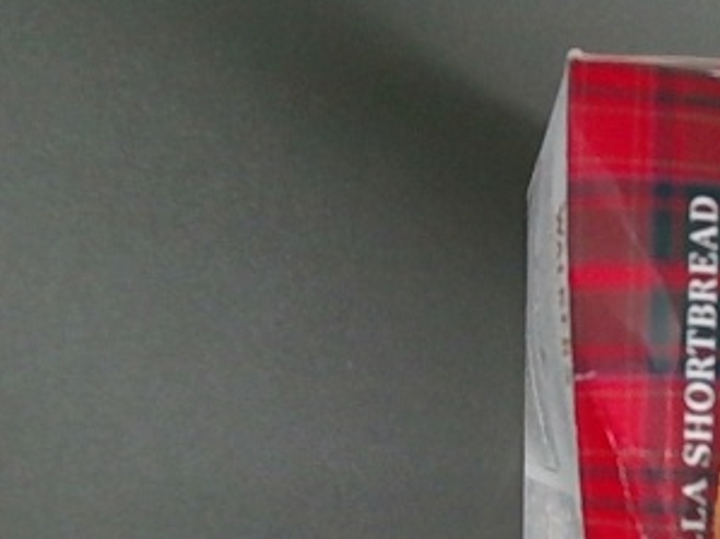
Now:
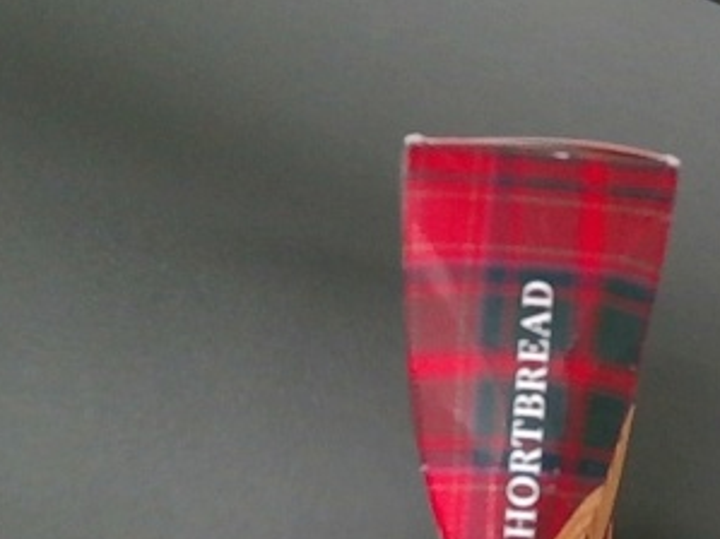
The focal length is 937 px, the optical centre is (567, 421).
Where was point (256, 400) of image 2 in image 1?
[283, 344]
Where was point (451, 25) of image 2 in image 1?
out of view
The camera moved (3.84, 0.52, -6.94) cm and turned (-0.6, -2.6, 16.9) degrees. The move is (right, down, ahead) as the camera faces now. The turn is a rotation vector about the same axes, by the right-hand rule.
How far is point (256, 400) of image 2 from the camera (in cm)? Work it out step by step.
Same point in image 1: (283, 344)
Lens distortion: small
Without the rotation = (283, 344) rotated by (0.6, 2.6, -16.9) degrees = (317, 414)
Disparity in x = 317 - 256 = 61 px
Pixels from centre = 317 - 567 = -250 px
Depth = (focal length × move right - pixels from centre × move ahead) / disparity = (937 × 3.84 - (-250) × (-6.94)) / 61 = (3598.08 - 1735) / 61 = 1863.08 / 61 = 30.5 cm
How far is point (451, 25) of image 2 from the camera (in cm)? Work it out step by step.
Same point in image 1: out of view, so can't triangulate
Estimated depth ≈ 31.1 cm
